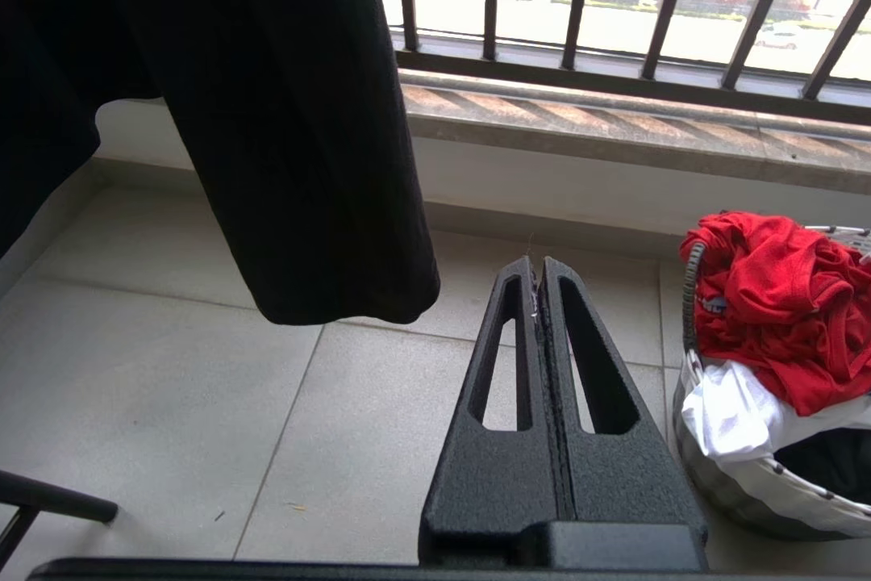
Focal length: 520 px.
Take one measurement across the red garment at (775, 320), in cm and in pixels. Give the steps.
Real size: about 15.6 cm
Opposite edges: (753, 368), (816, 233)
Apparent size = sqrt((816 - 753)^2 + (368 - 233)^2) = 149 px
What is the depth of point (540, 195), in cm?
94.3
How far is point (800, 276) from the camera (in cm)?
49.3
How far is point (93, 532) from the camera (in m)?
0.723
